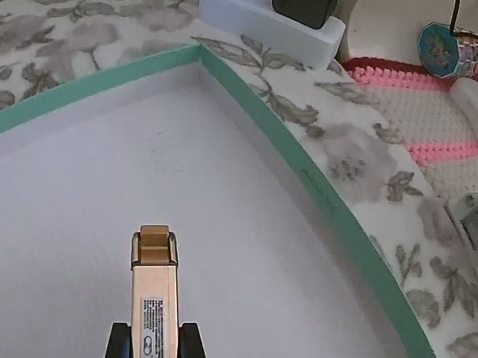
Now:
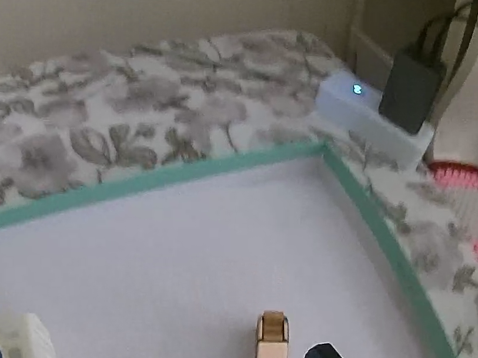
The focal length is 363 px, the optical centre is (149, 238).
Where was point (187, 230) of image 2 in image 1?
[43, 171]
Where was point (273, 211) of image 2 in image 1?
[145, 132]
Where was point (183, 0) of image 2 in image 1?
out of view
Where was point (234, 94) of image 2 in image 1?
[104, 16]
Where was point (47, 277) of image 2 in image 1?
out of view
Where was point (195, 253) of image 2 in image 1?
[52, 196]
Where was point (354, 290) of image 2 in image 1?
[254, 212]
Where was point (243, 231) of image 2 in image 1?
[108, 161]
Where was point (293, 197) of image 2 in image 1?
[169, 113]
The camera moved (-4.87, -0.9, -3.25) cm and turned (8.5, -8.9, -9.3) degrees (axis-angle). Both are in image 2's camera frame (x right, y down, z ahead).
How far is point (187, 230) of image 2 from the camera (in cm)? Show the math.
Match in image 1: (43, 171)
Lens distortion: small
Without the rotation = (43, 171) rotated by (-8.5, 8.9, 9.3) degrees = (110, 216)
Parallax in x = 110 - 187 = -77 px
Pixels from centre = 110 - 149 = -39 px
Depth = (focal length * move right - pixels from centre * move ahead) / parallax = (363 * (-4.87) - (-39) * (-3.25)) / (-77) = (-1767.81 - 126.75) / (-77) = -1894.56 / (-77) = 24.6 cm
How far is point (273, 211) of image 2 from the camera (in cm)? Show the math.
Match in image 1: (145, 132)
Lens distortion: too large to triangulate
Depth ~ 24.0 cm
